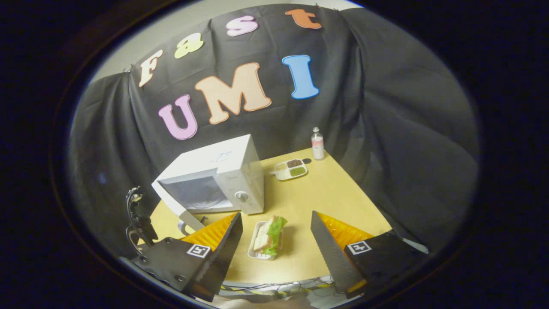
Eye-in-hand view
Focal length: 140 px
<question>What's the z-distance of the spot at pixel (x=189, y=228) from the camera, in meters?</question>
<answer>around 0.443 meters</answer>
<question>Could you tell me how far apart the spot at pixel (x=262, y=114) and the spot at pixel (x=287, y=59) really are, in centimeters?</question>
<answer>around 39.9 centimeters</answer>
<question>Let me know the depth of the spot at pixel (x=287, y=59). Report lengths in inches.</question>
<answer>around 22.1 inches</answer>
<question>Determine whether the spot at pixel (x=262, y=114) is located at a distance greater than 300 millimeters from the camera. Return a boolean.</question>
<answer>true</answer>
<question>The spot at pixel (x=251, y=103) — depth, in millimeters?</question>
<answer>around 696 millimeters</answer>
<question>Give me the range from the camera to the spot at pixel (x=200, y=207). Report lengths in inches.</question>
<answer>around 20.5 inches</answer>
